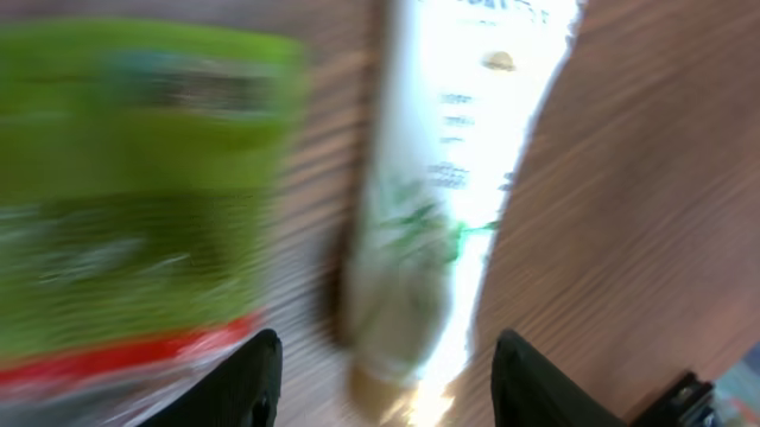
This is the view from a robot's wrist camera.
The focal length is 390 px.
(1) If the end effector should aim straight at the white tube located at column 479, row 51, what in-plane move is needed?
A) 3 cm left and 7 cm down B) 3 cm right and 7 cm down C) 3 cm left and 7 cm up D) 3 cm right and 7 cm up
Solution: D) 3 cm right and 7 cm up
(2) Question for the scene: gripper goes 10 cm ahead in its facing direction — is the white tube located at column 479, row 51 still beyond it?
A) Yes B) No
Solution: B) No
